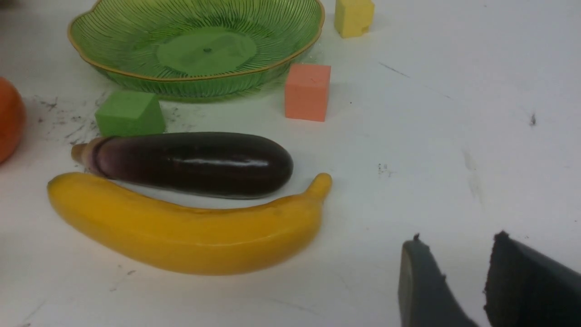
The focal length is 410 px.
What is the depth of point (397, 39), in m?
0.465
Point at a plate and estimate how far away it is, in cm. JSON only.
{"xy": [204, 50], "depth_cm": 44.7}
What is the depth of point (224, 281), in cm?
24.6
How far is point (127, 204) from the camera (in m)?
0.247
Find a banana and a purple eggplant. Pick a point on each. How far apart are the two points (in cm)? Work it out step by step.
Banana: at (181, 227), depth ≈ 23.4 cm
Purple eggplant: at (194, 164), depth ≈ 27.0 cm
Gap in the image plane ≈ 3.6 cm
Depth gap = 27.0 - 23.4 = 3.6 cm
Total distance = √(gap in the image plane² + depth gap²) = √(3.6² + 3.6²) = 5.1 cm
